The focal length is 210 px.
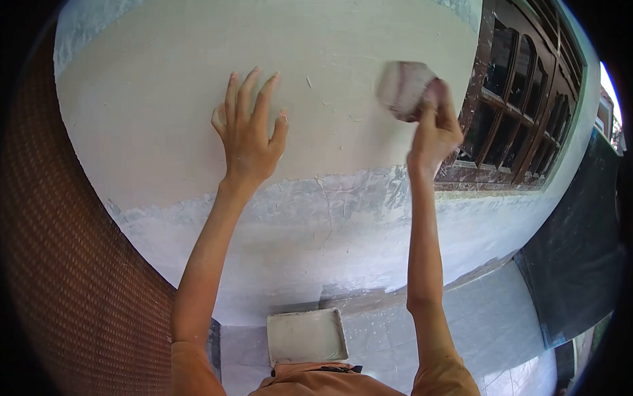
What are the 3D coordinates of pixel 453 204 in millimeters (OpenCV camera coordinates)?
(417, 18, 530)

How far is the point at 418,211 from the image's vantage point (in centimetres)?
28.4

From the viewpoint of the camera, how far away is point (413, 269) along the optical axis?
30.5 centimetres

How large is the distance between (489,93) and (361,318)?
1.51 meters

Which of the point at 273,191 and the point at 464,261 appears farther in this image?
the point at 464,261

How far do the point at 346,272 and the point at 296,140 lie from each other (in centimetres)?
56.7

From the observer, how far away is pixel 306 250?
1.938 ft

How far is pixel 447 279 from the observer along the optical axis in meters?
1.15

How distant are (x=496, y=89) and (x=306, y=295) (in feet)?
3.45

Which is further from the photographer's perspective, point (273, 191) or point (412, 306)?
point (273, 191)

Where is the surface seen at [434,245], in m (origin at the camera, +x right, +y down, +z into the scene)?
(0.184, 0.072, 0.279)

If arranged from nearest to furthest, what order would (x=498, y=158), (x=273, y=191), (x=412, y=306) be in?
1. (x=412, y=306)
2. (x=273, y=191)
3. (x=498, y=158)

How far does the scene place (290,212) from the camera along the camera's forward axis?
0.47m

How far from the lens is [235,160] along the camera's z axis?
25.3cm

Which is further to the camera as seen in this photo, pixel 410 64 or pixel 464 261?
pixel 464 261

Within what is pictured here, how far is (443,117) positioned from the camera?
0.767ft

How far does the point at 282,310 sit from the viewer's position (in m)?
1.00

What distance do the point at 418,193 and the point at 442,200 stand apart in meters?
0.32

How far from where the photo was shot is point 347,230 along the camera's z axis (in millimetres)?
543

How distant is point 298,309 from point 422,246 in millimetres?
900

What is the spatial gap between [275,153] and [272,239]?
1.061 ft

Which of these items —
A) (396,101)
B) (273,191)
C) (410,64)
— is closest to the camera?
(410,64)

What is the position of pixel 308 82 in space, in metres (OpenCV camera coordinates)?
(-0.012, -0.175, 0.277)
